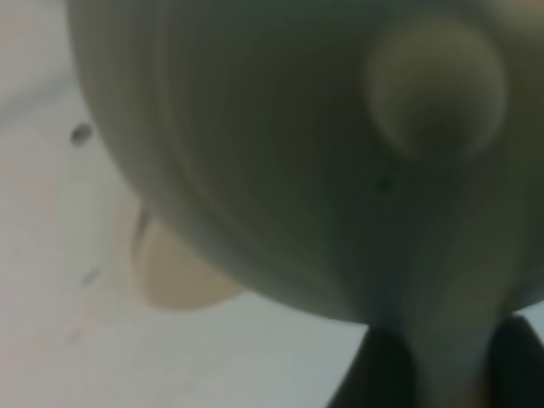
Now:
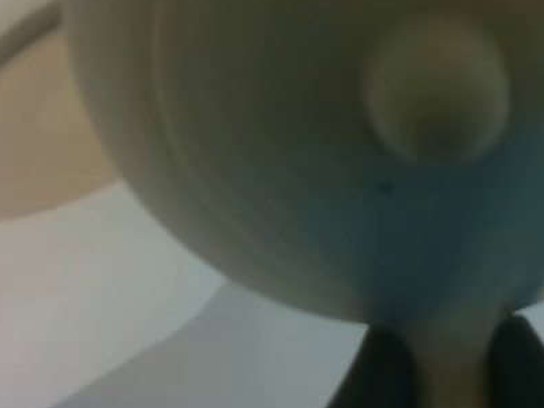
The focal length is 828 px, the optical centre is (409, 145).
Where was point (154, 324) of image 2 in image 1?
hidden
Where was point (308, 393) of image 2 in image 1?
out of view
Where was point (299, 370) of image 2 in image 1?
out of view
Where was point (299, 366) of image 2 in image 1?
out of view
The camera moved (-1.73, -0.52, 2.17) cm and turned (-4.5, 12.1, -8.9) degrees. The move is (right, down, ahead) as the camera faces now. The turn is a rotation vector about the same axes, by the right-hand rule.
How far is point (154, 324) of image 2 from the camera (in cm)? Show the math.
Match in image 1: hidden, so can't triangulate
Depth: about 55.3 cm
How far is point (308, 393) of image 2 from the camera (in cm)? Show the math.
Match in image 1: out of view, so can't triangulate
Depth: about 58.7 cm
